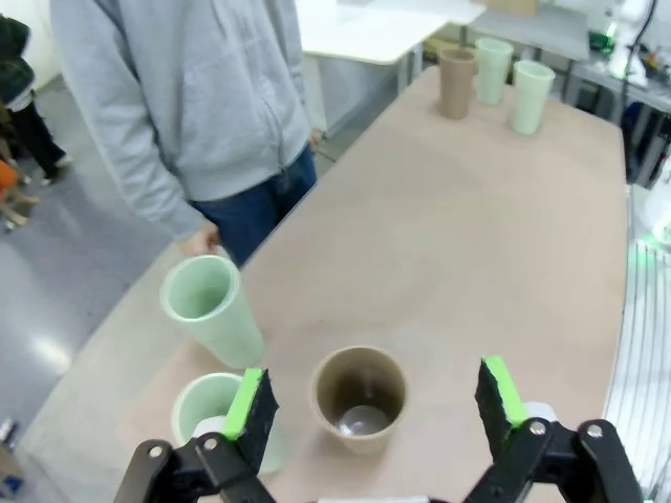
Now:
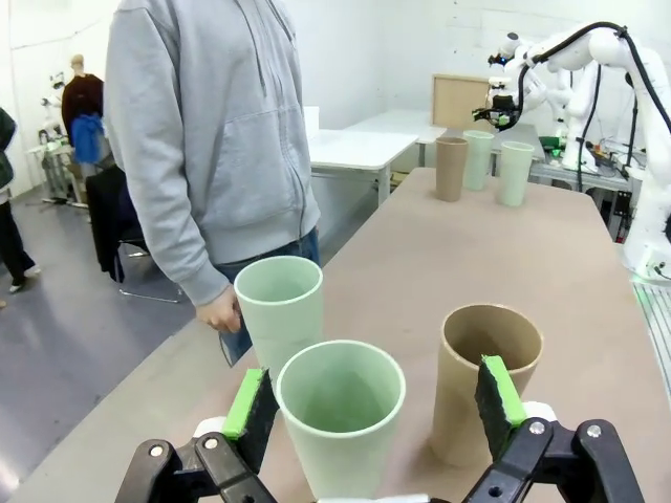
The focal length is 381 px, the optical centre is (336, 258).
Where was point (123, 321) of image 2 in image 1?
hidden
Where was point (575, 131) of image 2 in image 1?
[625, 37]
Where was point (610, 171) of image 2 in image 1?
[660, 88]
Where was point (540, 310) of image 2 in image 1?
[504, 289]
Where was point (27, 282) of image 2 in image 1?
[59, 173]
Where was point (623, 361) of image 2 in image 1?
[571, 371]
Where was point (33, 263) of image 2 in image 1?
[63, 153]
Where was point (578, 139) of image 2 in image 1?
[628, 47]
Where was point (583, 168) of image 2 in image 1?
[630, 79]
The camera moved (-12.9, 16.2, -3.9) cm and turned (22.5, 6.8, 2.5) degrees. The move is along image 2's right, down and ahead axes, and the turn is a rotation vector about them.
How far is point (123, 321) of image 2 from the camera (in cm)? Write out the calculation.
Same point in image 1: hidden, so can't triangulate
Estimated depth ≈ 196.8 cm
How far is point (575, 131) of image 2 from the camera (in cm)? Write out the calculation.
Same point in image 1: (625, 37)
Lens distortion: too large to triangulate
Estimated depth ≈ 180.2 cm
